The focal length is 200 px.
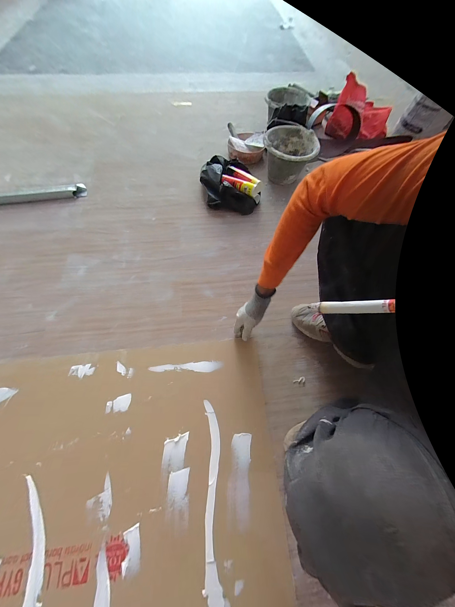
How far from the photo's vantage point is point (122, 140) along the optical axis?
117.0 cm

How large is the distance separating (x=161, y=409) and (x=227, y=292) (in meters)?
0.443

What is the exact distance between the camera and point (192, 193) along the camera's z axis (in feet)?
3.293

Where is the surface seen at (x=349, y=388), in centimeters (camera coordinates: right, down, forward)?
(39.1, 27.4, 64.4)

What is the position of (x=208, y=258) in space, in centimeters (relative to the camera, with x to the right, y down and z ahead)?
(-8.0, -18.7, 83.6)

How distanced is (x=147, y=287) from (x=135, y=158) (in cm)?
83.1

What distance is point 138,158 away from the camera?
3.592 ft

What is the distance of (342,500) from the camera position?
0.531ft

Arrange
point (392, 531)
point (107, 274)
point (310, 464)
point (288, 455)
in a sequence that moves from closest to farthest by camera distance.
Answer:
1. point (392, 531)
2. point (310, 464)
3. point (288, 455)
4. point (107, 274)

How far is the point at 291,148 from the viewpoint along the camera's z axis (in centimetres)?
99.2

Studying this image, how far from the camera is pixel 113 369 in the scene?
2.096ft

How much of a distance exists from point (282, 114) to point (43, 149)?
131.2cm

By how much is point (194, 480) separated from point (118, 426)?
259mm

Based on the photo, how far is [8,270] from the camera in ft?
2.553

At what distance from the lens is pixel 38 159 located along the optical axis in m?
1.114

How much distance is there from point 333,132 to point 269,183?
55.3 cm

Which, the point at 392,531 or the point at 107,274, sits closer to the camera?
the point at 392,531

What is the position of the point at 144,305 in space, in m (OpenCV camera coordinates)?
(-0.310, 0.007, 0.746)

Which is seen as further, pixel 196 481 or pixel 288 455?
pixel 196 481

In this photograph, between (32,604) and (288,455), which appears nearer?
(288,455)

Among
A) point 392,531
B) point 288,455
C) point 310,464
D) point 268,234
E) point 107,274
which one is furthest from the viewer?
point 268,234

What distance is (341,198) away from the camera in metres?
0.328

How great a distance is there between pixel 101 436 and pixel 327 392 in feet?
2.251
